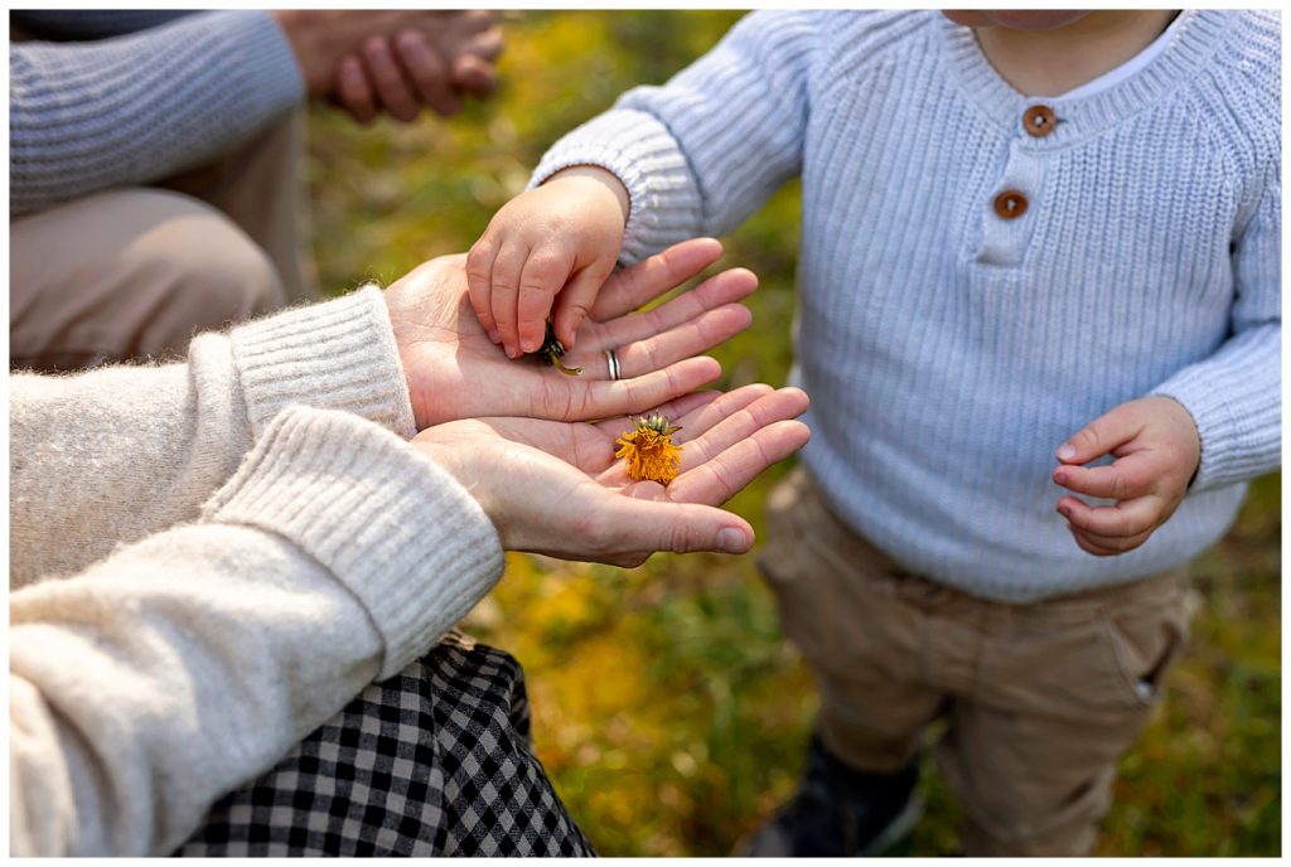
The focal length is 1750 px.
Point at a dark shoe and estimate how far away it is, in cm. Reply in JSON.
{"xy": [840, 812], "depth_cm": 113.9}
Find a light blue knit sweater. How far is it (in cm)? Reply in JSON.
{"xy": [984, 285], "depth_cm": 91.4}
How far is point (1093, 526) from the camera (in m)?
0.860
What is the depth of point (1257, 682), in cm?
121.4
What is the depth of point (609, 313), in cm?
94.3
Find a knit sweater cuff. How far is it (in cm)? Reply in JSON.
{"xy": [368, 523], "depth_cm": 77.0}
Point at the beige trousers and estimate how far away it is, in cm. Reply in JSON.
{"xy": [975, 676], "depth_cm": 103.3}
